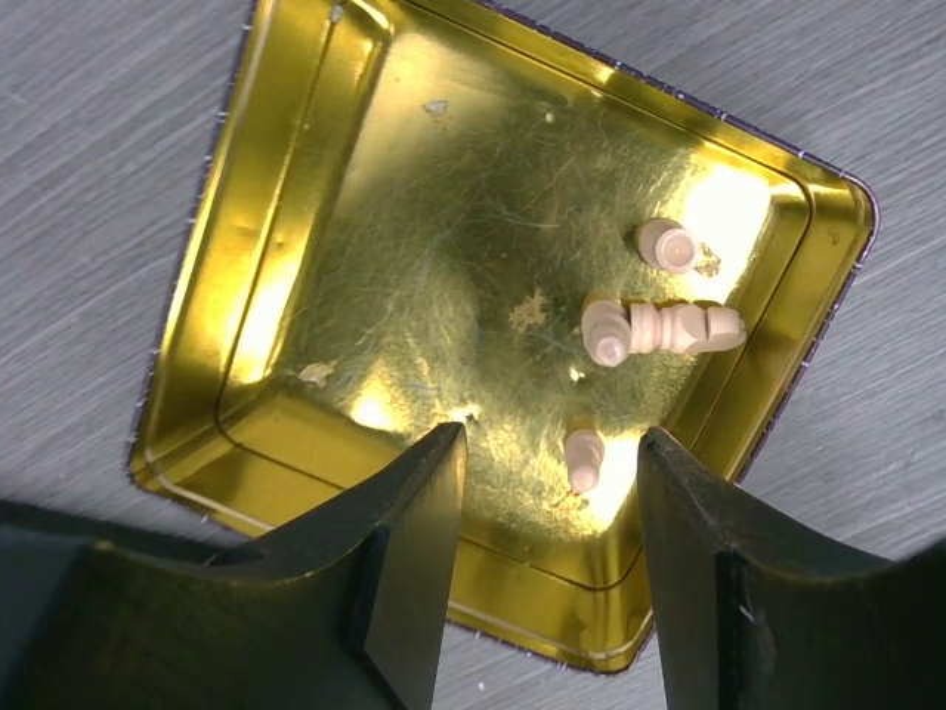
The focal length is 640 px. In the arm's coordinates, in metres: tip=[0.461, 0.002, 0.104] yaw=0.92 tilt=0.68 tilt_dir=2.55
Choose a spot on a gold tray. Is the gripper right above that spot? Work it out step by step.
Gold tray: at (451, 156)
Where the gripper would land: (560, 368)
Gap right in the picture ≈ -0.037 m
Gap up in the picture ≈ 0.073 m
Picture right, in the arm's axes = (cos(yaw), sin(yaw)) = (cos(0.92), sin(0.92)) = (0.606, 0.796)
Picture up, in the arm's axes = (-sin(yaw), cos(yaw)) = (-0.796, 0.606)
Move = gap right · picture right + gap up · picture up = -0.037 · (0.606, 0.796) + 0.073 · (-0.796, 0.606) = (-0.081, 0.015) m
New position = tip + move = (0.461, 0.002) + (-0.081, 0.015) = (0.380, 0.017) m
Distance to move = √((-0.081)² + 0.015²) = 0.082 m
Lined up (within 0.02 m)? 0.082 ≥ 0.02, so no
